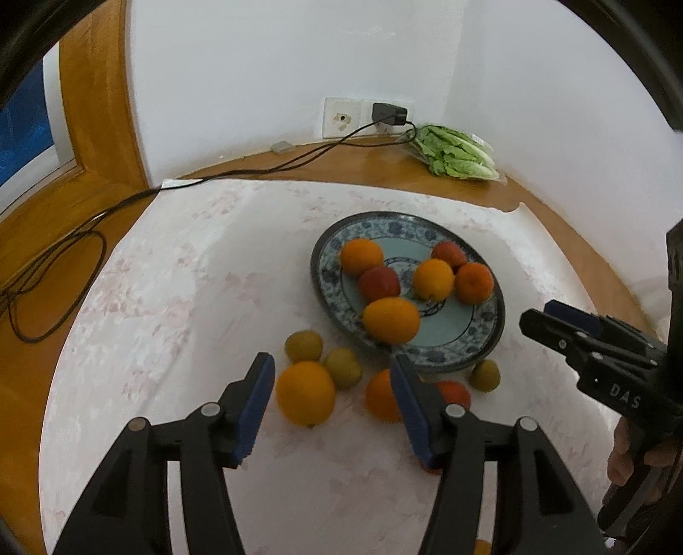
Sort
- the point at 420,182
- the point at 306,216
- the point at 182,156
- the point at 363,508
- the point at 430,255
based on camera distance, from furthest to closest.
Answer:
the point at 420,182 > the point at 182,156 > the point at 306,216 > the point at 430,255 > the point at 363,508

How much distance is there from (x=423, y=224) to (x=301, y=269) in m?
0.141

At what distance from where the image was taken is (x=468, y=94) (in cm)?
49.0

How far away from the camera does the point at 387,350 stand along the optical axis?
0.556 ft

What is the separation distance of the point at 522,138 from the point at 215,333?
0.753 meters

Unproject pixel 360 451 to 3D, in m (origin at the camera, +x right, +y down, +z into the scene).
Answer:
(0.017, 0.096, 0.136)

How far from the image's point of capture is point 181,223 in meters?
0.254

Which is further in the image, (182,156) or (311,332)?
(182,156)

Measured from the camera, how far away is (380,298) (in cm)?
18.2

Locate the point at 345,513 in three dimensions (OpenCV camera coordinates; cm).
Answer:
(0.8, 12.6, 10.9)

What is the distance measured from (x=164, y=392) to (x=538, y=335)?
0.248m

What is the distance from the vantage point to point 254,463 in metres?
0.124

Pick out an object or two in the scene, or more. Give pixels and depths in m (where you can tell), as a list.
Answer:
- red fruit [455, 393]: 0.136 m
- black cable [229, 173]
- blue patterned plate [483, 342]: 0.179 m

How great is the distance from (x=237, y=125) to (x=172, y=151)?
11.4cm

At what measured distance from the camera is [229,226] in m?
0.256

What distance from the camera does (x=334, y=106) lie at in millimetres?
414

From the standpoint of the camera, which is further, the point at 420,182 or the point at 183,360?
the point at 420,182

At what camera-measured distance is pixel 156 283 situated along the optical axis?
197 mm
